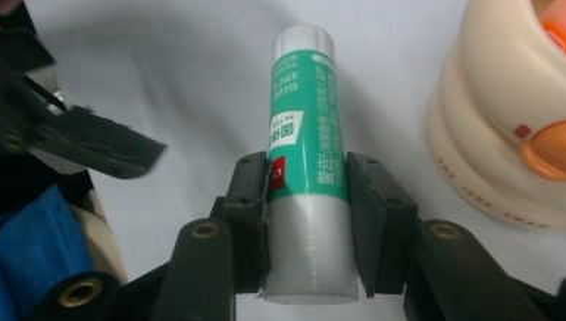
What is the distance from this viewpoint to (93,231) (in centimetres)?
27.6

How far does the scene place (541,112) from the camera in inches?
3.68

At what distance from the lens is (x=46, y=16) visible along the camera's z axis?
1.023 ft

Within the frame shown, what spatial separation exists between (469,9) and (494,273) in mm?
100

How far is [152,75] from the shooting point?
0.833 feet

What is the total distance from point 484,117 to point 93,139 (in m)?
0.145

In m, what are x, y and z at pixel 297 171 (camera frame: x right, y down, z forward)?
(0.004, 0.003, 0.078)

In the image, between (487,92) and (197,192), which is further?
(197,192)

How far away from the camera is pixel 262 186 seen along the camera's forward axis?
0.079 metres

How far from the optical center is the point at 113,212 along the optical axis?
21.7 cm

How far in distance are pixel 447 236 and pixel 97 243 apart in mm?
285

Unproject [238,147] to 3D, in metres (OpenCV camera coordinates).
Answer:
(-0.030, -0.008, 0.214)

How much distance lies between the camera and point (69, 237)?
0.263 meters

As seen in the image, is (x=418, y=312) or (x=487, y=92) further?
(x=487, y=92)

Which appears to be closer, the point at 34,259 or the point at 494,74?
the point at 494,74

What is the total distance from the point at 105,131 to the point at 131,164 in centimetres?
1.9

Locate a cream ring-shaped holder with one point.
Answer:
(509, 134)

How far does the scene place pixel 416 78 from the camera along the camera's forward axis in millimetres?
206
